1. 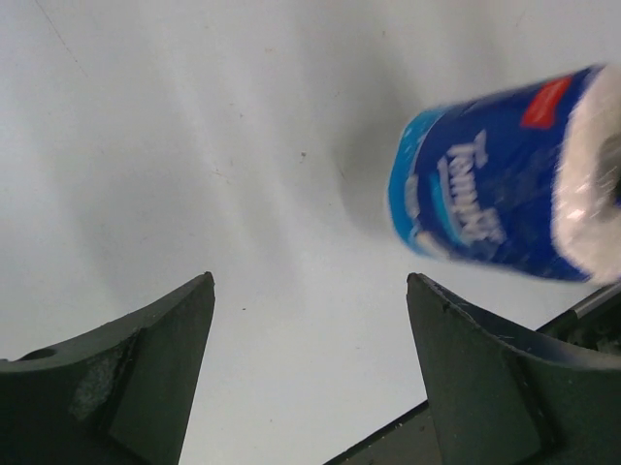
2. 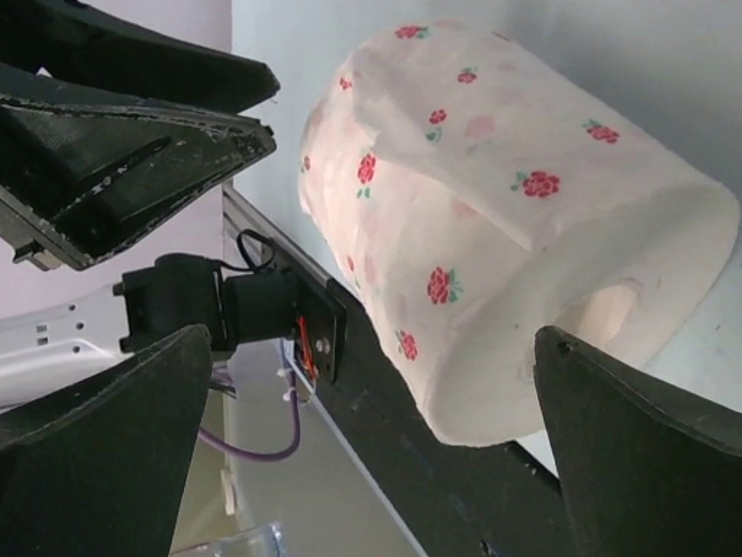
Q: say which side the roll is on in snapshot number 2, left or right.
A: right
